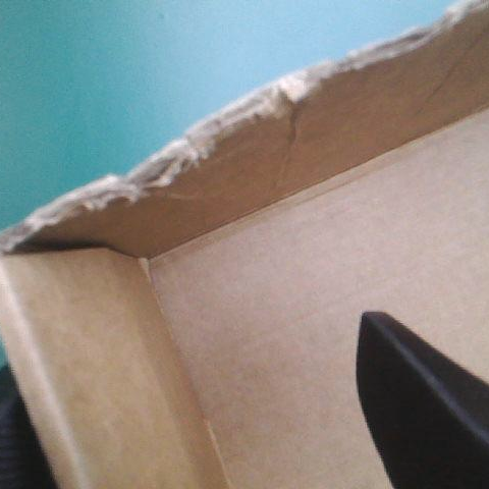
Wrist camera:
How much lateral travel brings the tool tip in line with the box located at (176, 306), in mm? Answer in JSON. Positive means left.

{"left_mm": 15}

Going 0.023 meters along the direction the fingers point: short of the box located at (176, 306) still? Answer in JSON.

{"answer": true}

